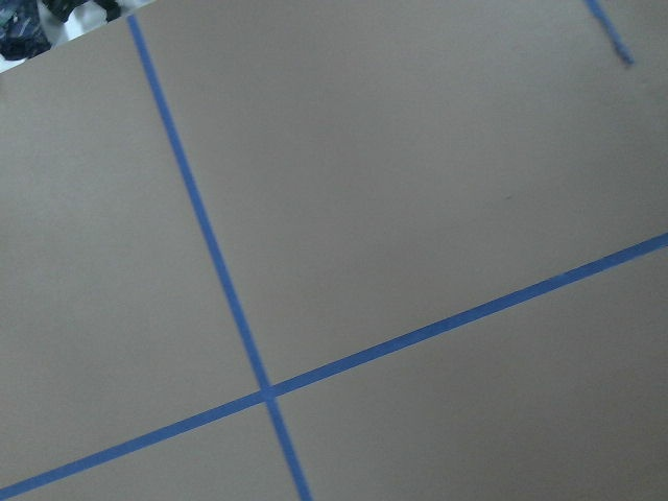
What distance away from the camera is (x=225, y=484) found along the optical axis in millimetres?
411

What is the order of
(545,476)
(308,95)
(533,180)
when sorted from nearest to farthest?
(545,476), (533,180), (308,95)

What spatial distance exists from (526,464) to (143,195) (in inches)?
15.99

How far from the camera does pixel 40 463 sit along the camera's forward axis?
0.432m

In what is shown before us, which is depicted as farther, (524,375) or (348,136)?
(348,136)

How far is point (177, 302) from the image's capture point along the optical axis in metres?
0.438

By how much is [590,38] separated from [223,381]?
1.447ft

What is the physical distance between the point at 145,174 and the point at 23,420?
0.250 metres

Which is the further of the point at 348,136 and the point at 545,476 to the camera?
the point at 348,136

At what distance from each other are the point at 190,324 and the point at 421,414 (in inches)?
8.44

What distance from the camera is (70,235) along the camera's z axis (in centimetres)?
46.0

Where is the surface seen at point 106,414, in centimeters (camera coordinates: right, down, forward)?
(-20.2, 14.4, 43.1)

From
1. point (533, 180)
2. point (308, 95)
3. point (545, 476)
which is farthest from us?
point (308, 95)

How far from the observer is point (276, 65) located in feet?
1.506

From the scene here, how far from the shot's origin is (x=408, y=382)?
1.328ft

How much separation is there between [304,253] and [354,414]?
0.473 feet

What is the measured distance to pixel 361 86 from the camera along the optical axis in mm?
446

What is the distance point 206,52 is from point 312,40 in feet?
0.343

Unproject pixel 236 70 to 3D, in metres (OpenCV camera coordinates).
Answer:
(-0.093, -0.175, 0.463)

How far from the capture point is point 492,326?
40.3cm

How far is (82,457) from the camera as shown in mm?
429

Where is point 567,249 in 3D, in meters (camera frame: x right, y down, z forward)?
(0.194, -0.003, 0.404)

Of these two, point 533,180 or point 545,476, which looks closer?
point 545,476
